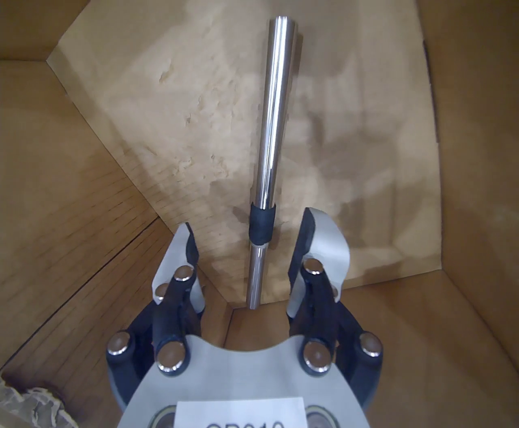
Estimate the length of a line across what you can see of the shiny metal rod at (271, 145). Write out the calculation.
Physical size ≈ 21.8 cm
Endpoints: (254, 308), (286, 16)
Size in the image = √((286 - 254)² + (308 - 16)²) = 294 px
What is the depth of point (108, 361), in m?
0.063
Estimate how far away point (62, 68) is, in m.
0.127
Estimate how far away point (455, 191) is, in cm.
11.6
